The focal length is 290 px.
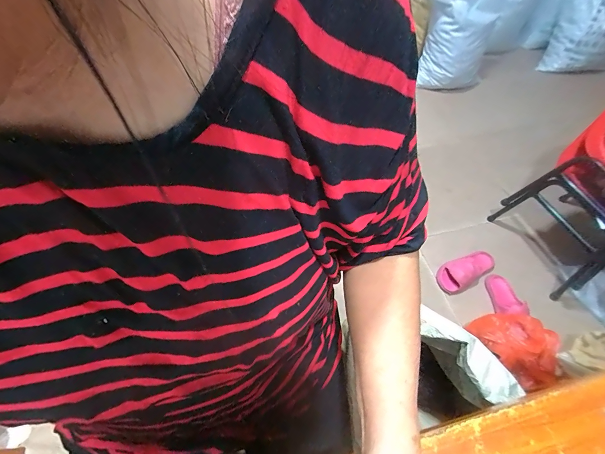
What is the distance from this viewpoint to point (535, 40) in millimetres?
2081

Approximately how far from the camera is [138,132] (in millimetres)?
133

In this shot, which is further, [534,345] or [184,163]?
[534,345]

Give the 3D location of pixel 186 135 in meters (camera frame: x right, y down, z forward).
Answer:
(-0.054, -0.043, 0.135)

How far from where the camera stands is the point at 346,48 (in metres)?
0.13

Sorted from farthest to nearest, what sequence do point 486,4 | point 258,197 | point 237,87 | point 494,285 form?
point 486,4, point 494,285, point 258,197, point 237,87

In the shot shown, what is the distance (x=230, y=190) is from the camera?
0.15 meters

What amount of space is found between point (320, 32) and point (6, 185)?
0.495 feet

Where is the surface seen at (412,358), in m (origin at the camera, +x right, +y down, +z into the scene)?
(0.095, 0.114, 0.251)

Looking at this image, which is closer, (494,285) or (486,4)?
(494,285)

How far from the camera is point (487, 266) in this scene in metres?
1.02

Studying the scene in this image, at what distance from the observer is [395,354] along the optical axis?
0.823ft

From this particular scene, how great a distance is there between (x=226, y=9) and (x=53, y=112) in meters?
0.09

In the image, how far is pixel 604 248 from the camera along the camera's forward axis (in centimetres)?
86.5

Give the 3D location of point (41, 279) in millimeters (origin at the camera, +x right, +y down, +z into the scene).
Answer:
(-138, 28, 153)

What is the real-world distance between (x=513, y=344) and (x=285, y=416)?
2.457ft

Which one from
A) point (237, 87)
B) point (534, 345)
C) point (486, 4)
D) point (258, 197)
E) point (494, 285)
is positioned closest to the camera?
point (237, 87)

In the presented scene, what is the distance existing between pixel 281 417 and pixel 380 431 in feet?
0.62

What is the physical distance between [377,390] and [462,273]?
904 millimetres

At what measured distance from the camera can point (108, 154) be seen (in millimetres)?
134

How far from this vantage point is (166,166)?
0.462 ft

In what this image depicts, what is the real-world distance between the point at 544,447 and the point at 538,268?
39.82 inches

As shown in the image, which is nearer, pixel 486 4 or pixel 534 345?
pixel 534 345
